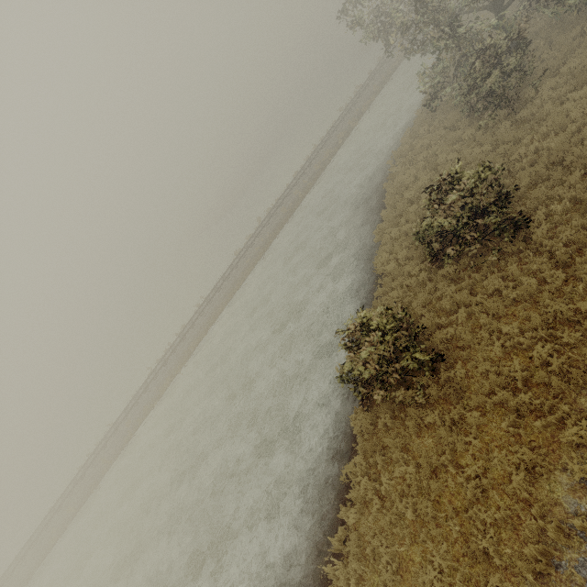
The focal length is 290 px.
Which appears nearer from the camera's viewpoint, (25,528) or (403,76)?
(403,76)

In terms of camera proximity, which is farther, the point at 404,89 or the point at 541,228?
the point at 404,89

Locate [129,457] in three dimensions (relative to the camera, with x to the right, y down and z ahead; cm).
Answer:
(-1332, 1332, 2388)

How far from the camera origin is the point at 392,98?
29.0 meters

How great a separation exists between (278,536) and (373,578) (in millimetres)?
3923

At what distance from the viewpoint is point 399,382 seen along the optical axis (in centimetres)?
975

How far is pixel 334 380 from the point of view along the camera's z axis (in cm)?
1237

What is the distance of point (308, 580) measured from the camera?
844cm

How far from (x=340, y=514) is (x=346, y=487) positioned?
0.78 m

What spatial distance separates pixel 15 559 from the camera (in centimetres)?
2509

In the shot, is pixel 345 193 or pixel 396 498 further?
pixel 345 193

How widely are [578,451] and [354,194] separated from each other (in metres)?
18.9

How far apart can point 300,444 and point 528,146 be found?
14.9 m

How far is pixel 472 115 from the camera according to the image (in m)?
15.9

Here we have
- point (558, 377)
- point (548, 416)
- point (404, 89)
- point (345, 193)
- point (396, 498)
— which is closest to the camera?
point (548, 416)

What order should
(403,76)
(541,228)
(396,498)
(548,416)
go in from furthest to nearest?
(403,76), (541,228), (396,498), (548,416)

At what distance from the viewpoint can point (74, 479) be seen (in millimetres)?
26531

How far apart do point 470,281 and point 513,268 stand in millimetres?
1276

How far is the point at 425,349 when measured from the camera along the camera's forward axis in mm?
9438

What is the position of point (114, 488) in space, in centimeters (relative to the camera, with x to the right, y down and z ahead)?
(-1381, 1501, 2261)
